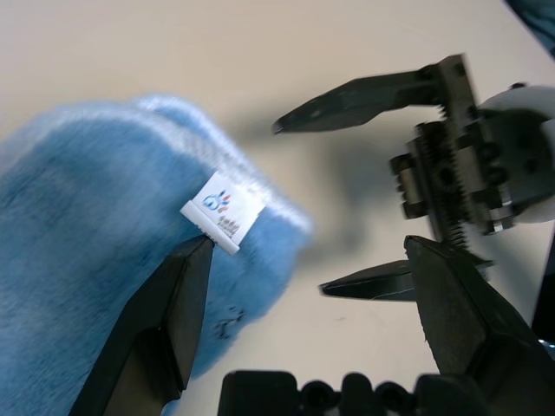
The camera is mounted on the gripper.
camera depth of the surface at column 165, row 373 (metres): 0.08
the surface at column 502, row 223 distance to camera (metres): 0.15
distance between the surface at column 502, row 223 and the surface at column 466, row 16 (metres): 0.34
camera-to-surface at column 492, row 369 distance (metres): 0.08
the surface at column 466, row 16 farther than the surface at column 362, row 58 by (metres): 0.10
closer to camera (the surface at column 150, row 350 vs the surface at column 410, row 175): surface at column 150, row 350
